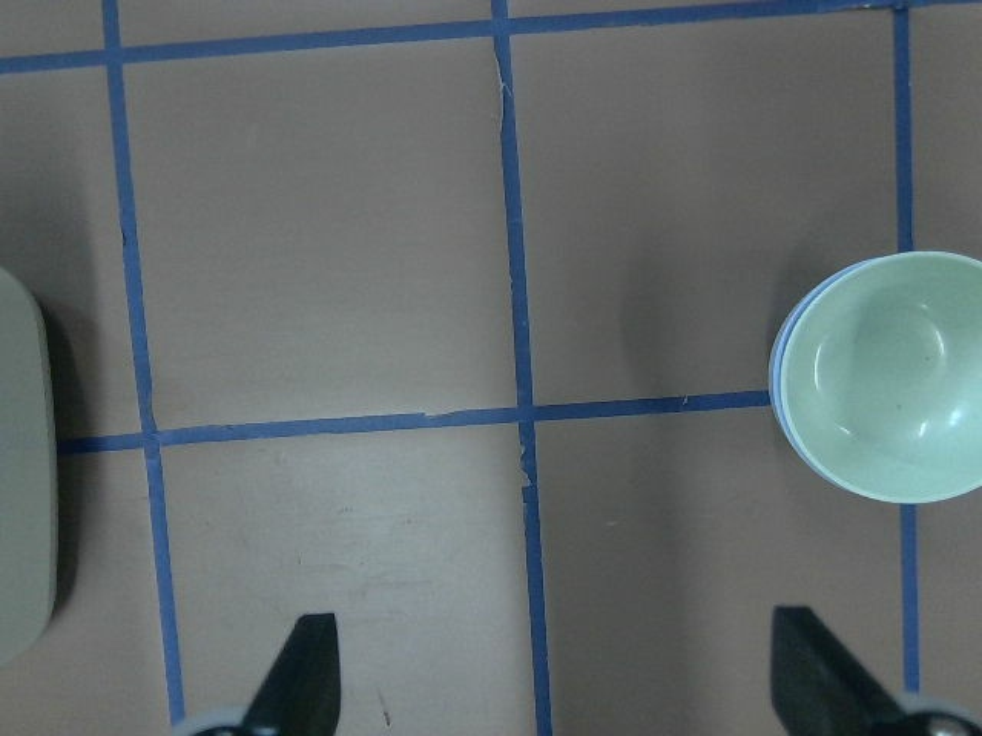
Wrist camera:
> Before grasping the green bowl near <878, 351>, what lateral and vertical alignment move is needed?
0.22 m to the right, 0.04 m up
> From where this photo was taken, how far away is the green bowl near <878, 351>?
0.44 m
